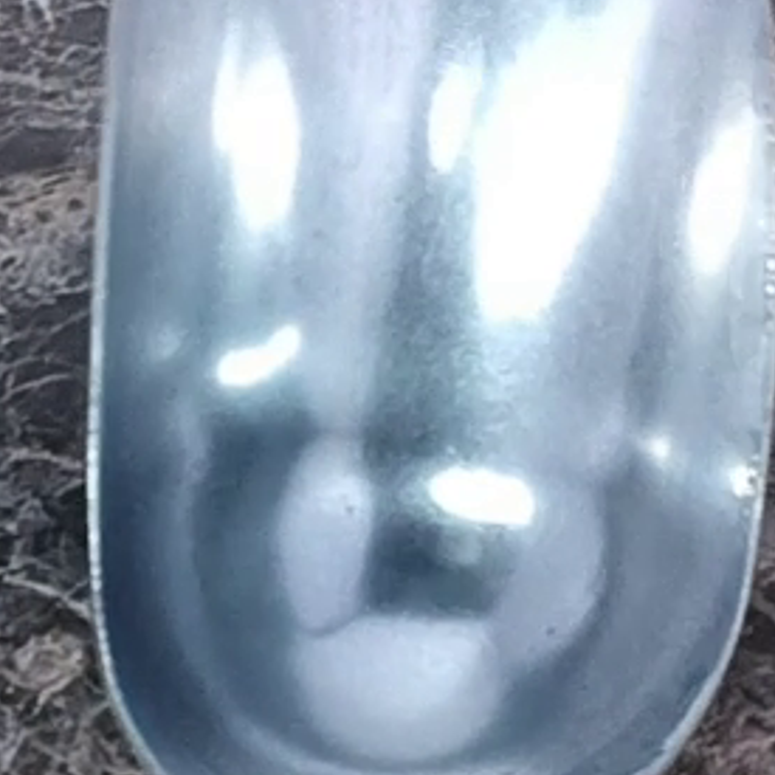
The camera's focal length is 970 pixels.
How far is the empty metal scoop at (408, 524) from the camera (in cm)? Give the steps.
True span ≈ 8.1 cm
Edges: (88, 524), (759, 524)
Apparent span = 759 - 88 = 671 px
Depth = focal length · true span / apparent span = 970 · 8.1 / 671 = 11.7 cm
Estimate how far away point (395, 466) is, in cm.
10.9
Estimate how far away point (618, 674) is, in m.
0.105
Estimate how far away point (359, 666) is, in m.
0.105
